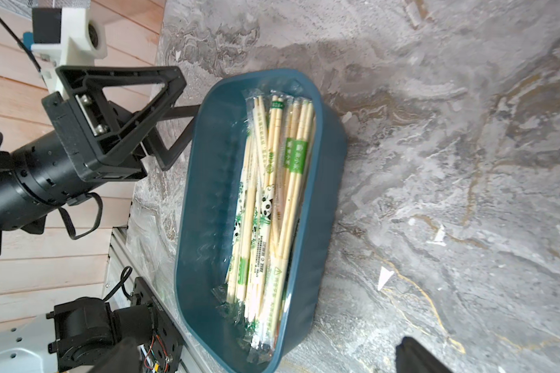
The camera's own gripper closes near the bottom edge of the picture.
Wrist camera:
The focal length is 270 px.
Input: quick check: the box at column 209, row 196 left or right of the tool tip
Output: Left.
Input: How much does the wrist need to advance for the fingertips to be even with the box at column 209, row 196? Say it as you would aloud.
Output: Nine inches.
